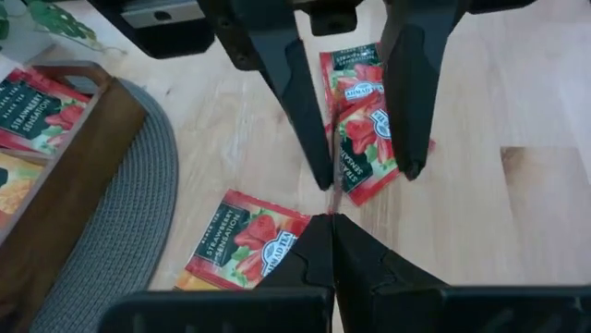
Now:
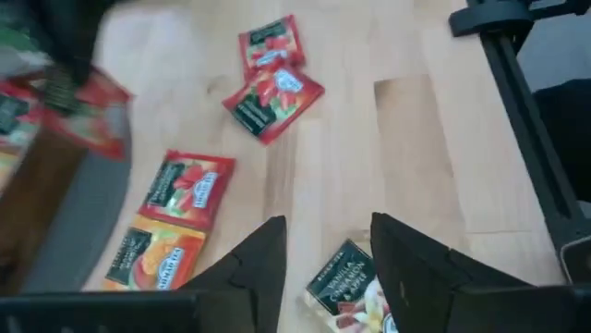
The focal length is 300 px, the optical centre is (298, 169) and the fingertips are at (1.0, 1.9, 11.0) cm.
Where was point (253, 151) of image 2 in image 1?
[341, 211]
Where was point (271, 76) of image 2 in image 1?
[368, 116]
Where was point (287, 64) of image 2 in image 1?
[386, 105]
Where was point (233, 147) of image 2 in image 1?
[313, 201]
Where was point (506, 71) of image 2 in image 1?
out of view
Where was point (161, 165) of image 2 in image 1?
[218, 206]
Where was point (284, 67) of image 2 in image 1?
[383, 107]
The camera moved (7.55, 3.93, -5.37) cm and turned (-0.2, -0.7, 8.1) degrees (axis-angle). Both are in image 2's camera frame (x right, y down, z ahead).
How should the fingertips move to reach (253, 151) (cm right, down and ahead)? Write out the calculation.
Same point in image 1: (341, 211)
Lens distortion: small
With the camera's turn undone = (341, 211) rotated by (0.2, 0.7, -8.1) degrees = (350, 203)
Shift in x = 350 - 253 = 97 px
Pixels from centre = 350 - 298 = 52 px
Depth = (focal length × move right - pixels from centre × move ahead) / shift = (300 × 7.55 - 52 × (-5.37)) / 97 = (2265 - (-279.24)) / 97 = 2544.24 / 97 = 26.2 cm
Right of the camera = (x - centre x) × depth / focal length = (253 - 298) × 26.2 / 300 = -3.9 cm
Down from the camera = (y - centre y) × depth / focal length = (151 - 169) × 26.2 / 300 = -1.6 cm
Offset = (right, down, depth) - fingertips = (-3.9, -1.6, 26.2) - (1.0, 1.9, 11.0) = (-4.9, -3.5, 15.2) cm
Would closing now pinch that exact spot? no
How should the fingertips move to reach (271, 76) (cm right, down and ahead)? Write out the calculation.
Same point in image 1: (368, 116)
Lens distortion: small
With the camera's turn undone = (368, 116) rotated by (0.2, 0.7, -8.1) degrees = (364, 105)
Shift in x = 364 - 271 = 93 px
Pixels from centre = 364 - 298 = 66 px
Depth = (focal length × move right - pixels from centre × move ahead) / shift = (300 × 7.55 - 66 × (-5.37)) / 93 = (2265 - (-354.42)) / 93 = 2619.42 / 93 = 28.2 cm
Right of the camera = (x - centre x) × depth / focal length = (271 - 298) × 28.2 / 300 = -2.5 cm
Down from the camera = (y - centre y) × depth / focal length = (76 - 169) × 28.2 / 300 = -8.7 cm
Offset = (right, down, depth) - fingertips = (-2.5, -8.7, 28.2) - (1.0, 1.9, 11.0) = (-3.5, -10.6, 17.2) cm
Would closing now pinch that exact spot? no
